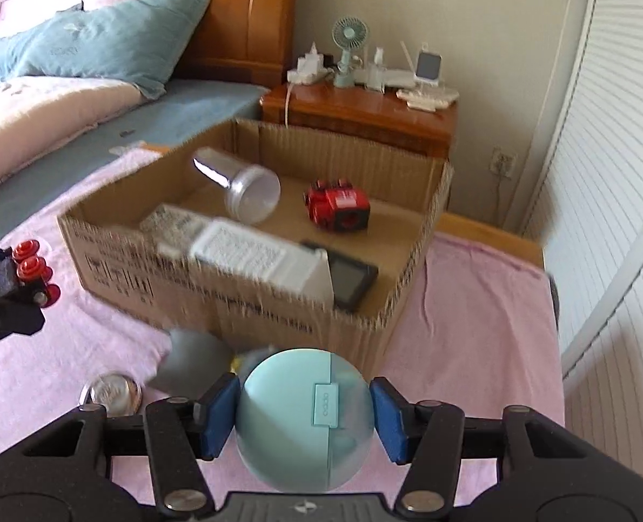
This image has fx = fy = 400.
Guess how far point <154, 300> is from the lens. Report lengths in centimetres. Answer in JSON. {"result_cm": 26}
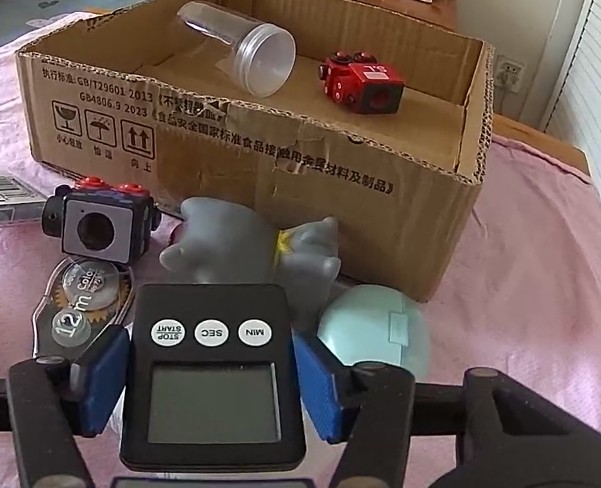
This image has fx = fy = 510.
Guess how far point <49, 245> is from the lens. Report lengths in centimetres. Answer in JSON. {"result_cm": 24}
